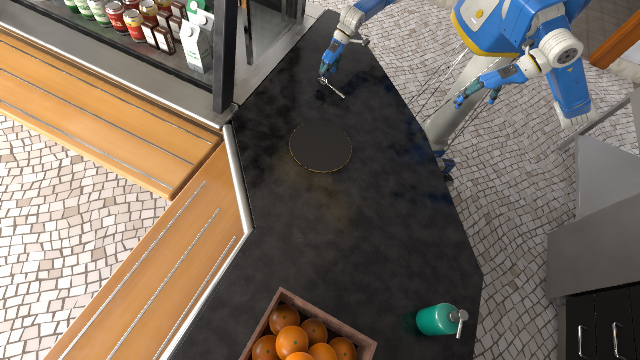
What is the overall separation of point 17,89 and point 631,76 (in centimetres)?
484.9

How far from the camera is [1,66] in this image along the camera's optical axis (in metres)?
1.153

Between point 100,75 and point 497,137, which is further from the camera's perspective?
point 497,137

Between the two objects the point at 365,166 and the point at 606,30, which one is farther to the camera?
the point at 606,30

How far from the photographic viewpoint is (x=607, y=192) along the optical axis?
2.010 metres

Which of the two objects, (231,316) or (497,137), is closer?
(231,316)

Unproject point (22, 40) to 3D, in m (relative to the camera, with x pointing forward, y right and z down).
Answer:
(1.232, -1.240, -0.581)

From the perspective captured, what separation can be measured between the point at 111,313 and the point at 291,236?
1.707 ft

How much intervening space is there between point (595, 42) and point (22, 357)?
5490mm

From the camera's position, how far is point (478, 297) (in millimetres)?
855

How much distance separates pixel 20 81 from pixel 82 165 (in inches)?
31.30

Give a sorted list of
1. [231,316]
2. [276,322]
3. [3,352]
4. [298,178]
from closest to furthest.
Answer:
[276,322] → [231,316] → [298,178] → [3,352]

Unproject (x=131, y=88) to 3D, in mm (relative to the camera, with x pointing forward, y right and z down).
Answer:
(1082, -690, -335)

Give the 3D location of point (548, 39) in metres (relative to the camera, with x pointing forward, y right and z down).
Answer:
(0.732, 0.566, -0.348)

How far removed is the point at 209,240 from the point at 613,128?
3.534m

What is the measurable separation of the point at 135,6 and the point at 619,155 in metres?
3.200

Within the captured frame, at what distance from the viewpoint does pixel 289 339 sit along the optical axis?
0.628 m

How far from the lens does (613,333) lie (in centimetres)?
129.6

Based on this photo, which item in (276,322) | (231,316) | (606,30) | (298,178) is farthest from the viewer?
(606,30)

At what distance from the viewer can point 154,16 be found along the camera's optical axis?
1213 millimetres

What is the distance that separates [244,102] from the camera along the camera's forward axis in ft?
3.644

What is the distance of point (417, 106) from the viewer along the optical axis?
247.0 cm

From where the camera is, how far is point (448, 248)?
3.017 feet
